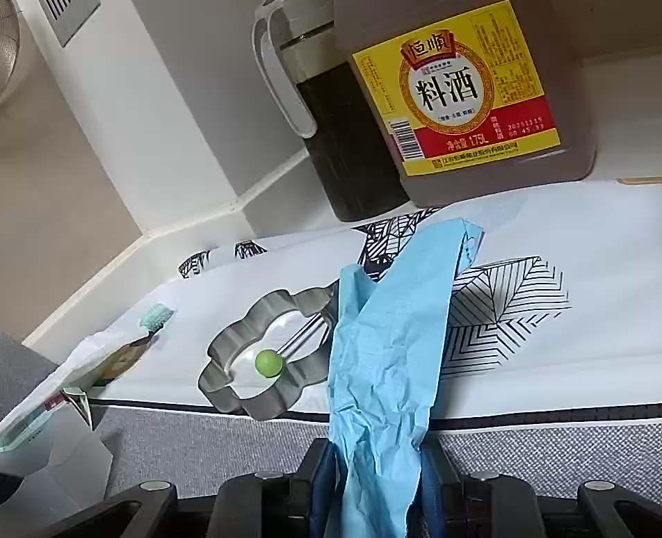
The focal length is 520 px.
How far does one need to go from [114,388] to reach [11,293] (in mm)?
150

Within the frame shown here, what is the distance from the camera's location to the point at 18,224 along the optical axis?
40.5 cm

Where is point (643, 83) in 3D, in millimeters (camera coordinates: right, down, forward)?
(224, -145, 320)

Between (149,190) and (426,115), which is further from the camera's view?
(149,190)

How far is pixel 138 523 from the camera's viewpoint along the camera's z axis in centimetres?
7.5

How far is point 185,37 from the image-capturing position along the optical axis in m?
0.386

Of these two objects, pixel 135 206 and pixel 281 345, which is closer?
pixel 281 345

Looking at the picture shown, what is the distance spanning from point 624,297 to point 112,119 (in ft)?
1.400

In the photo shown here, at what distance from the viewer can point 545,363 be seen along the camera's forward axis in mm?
162

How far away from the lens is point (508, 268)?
216mm

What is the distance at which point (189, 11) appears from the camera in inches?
15.29

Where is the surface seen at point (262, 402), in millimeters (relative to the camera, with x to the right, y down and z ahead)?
(-31, 58, 225)

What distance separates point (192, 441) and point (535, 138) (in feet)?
0.849

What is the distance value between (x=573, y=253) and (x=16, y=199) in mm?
436

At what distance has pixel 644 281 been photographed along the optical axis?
0.166 meters

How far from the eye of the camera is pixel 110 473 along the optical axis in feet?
0.809

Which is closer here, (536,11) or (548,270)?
(548,270)
